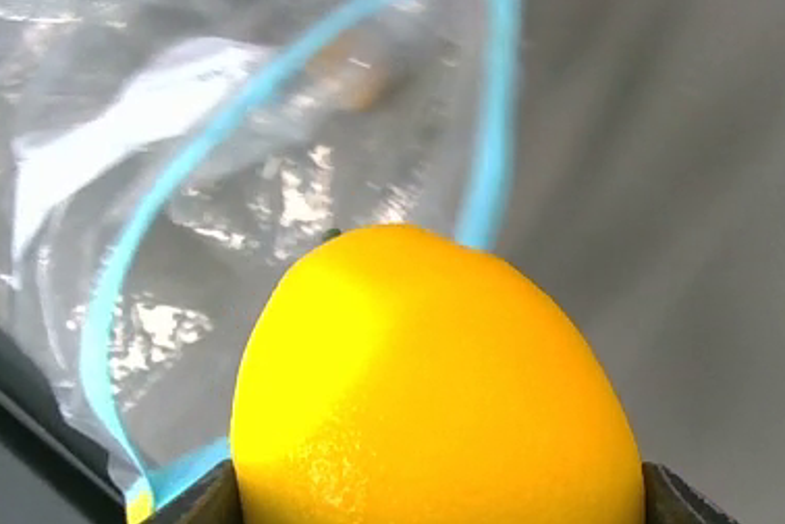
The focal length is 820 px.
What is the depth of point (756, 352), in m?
0.228
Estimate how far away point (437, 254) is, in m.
0.135
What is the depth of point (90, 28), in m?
0.269
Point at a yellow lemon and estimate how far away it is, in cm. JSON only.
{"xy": [428, 477], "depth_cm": 11.6}
